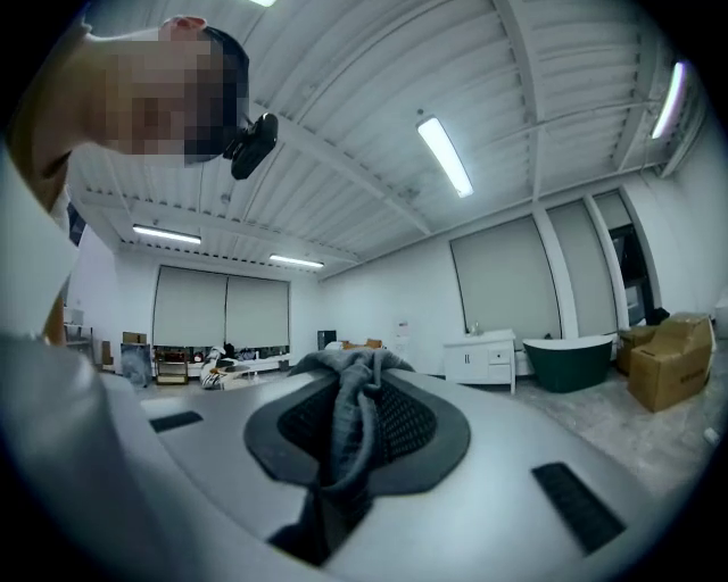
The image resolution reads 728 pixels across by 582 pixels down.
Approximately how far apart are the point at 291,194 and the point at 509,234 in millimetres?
3388

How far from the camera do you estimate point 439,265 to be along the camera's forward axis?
3.04 meters

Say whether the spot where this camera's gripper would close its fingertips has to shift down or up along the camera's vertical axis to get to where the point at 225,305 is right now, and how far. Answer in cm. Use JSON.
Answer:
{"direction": "down", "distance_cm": 47.2}

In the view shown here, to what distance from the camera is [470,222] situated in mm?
2691

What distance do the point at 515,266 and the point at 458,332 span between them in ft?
4.72

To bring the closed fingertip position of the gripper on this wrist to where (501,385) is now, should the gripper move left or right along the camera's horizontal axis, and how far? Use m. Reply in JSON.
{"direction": "right", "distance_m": 1.996}

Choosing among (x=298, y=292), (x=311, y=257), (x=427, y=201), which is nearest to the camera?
(x=427, y=201)

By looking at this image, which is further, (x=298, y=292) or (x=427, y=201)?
(x=298, y=292)

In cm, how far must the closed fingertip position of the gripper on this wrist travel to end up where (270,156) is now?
211.0

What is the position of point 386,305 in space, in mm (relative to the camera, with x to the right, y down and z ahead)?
(499, 461, 3753)

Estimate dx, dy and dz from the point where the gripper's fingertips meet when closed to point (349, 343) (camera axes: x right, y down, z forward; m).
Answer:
(-0.353, 1.494, 4.195)

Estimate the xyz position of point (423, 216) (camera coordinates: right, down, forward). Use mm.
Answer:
(1027, -1163, 2729)

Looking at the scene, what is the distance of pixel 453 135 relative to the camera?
1276 millimetres

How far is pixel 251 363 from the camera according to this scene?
3.54m

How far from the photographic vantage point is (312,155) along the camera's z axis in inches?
51.12

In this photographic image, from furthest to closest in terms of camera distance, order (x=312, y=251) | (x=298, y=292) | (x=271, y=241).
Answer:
(x=298, y=292)
(x=312, y=251)
(x=271, y=241)

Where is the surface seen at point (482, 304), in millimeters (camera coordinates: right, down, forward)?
(1984, 328, 2509)

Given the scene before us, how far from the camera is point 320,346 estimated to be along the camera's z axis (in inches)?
183.39

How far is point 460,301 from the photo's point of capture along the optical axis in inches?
107.14

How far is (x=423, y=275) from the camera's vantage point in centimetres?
323.3

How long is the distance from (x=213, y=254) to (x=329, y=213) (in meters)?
3.19

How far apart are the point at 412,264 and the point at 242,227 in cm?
319.0

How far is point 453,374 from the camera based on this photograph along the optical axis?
2172 millimetres

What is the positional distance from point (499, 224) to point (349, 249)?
3.06 metres

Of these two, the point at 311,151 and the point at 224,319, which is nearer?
the point at 311,151

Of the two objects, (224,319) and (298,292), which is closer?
(224,319)

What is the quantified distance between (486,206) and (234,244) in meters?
4.80
